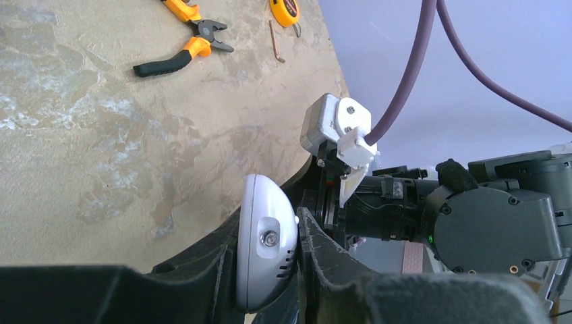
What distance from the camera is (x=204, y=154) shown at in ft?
0.94

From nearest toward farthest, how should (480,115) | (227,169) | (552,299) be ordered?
(227,169)
(552,299)
(480,115)

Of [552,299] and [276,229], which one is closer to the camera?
[276,229]

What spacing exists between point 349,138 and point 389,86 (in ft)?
1.89

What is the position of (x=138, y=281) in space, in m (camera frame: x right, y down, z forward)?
(-0.020, 0.016, 0.038)

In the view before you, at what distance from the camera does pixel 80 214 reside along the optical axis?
0.19m

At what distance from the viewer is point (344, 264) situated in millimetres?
78

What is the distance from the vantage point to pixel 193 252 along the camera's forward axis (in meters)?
0.09

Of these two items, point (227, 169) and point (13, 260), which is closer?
point (13, 260)

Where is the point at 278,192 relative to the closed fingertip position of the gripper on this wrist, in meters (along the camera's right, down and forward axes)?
(0.004, -0.014, -0.046)

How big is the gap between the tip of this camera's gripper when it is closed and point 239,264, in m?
0.06

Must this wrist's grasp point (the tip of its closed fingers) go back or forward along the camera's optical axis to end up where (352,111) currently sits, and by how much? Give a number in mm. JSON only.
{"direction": "forward", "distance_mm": 57}

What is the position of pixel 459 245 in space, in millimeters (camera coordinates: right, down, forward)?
(100, 48, 170)

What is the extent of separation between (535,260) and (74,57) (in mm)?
319

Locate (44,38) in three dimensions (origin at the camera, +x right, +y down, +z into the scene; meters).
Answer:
(-0.161, -0.083, 0.188)

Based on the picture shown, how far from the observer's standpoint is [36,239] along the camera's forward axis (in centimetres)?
16.8

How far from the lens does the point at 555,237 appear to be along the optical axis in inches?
6.24

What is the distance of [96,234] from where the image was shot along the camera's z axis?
194mm

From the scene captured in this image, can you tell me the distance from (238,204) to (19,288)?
0.935 feet

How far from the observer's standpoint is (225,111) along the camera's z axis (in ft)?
1.05

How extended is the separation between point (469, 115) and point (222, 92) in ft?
1.94

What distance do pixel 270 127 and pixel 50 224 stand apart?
0.26 meters

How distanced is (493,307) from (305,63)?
52.1 centimetres

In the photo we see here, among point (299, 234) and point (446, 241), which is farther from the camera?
point (446, 241)

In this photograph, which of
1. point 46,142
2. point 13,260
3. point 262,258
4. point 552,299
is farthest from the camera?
point 552,299

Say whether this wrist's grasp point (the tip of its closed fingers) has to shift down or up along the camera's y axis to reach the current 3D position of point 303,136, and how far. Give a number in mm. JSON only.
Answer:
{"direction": "up", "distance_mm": 43}

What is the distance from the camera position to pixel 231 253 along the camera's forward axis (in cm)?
8.9
